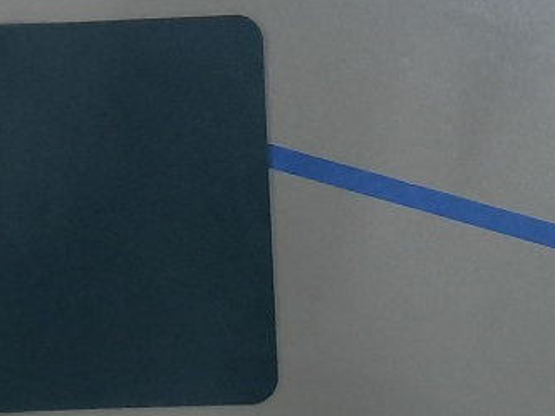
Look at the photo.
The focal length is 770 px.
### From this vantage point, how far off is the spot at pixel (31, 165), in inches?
Roughly 14 in.

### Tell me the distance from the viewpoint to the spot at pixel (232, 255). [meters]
Roughly 0.33 m.

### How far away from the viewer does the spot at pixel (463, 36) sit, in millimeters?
Roughly 321 mm.

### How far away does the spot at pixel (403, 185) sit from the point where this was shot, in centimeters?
Roughly 32 cm.

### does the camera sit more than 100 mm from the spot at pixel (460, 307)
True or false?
True.

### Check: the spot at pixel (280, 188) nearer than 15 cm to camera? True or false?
False.

